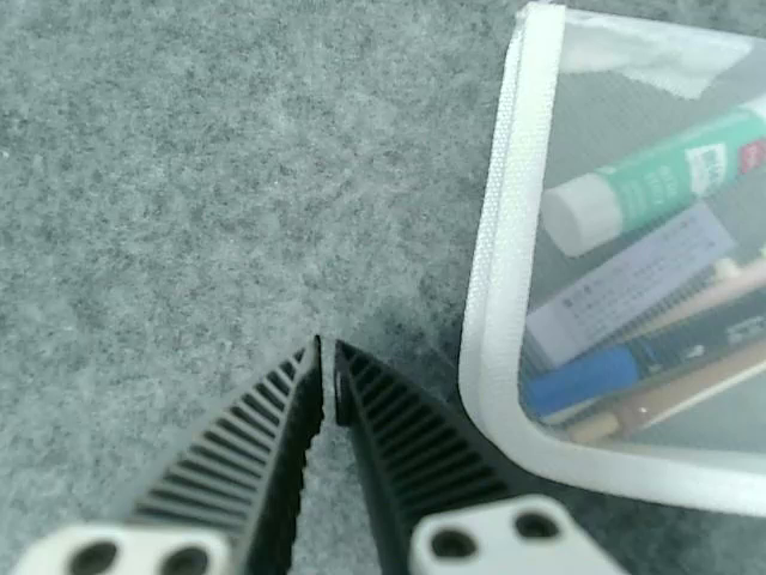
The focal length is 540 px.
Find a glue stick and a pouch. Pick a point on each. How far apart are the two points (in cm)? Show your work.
Glue stick: at (652, 180), depth ≈ 15.6 cm
Pouch: at (493, 265), depth ≈ 14.7 cm
Difference in the image plane ≈ 5.4 cm
Depth difference = 15.6 − 14.7 = 0.9 cm
Distance = √(difference in the image plane² + depth difference²) = √(5.4² + 0.9²) = 5.5 cm
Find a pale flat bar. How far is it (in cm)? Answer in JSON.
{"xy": [628, 294], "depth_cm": 15.3}
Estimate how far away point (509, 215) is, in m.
0.149
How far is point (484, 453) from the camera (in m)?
0.094
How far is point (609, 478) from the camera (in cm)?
13.6
